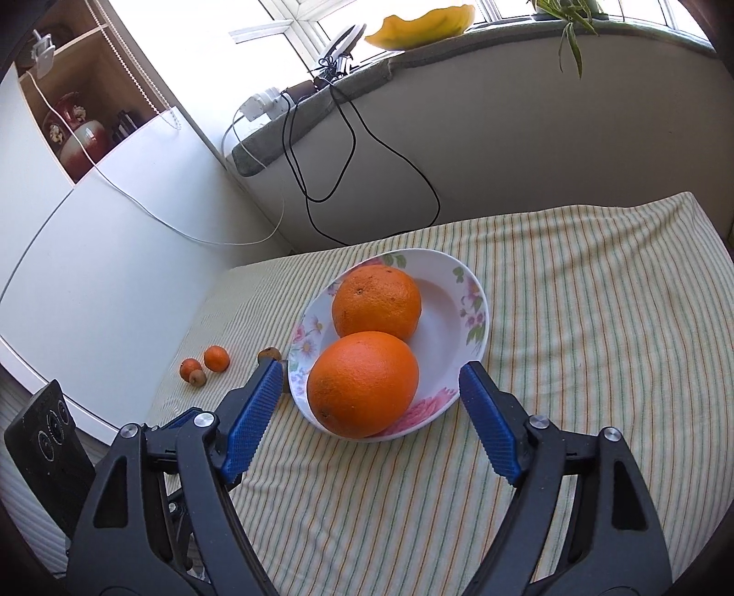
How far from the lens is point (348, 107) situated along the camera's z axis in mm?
392

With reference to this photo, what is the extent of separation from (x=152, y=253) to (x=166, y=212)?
0.09 metres

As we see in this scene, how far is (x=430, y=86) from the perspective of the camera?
13.08 inches

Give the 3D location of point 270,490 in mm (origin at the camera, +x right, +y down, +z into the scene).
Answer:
(-88, 179, 193)

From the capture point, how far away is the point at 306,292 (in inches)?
14.23

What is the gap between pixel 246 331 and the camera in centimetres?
38.1

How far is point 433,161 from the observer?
17.20 inches

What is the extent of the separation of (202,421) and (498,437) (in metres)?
0.09

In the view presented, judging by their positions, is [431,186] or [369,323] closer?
[369,323]

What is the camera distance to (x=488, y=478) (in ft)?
0.45

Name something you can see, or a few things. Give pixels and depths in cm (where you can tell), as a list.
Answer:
- white flowered plate (463, 321): 20.3 cm
- white cabinet (91, 238)

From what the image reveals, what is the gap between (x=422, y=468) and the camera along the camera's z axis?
16.1 cm

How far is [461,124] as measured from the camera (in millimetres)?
367

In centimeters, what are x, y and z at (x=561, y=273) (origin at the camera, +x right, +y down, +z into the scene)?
(16.4, -1.4, 20.0)

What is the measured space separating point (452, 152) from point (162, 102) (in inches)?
25.52

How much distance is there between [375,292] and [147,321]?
0.49 m

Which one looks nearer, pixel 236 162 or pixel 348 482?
pixel 348 482

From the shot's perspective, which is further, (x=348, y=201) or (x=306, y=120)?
(x=348, y=201)
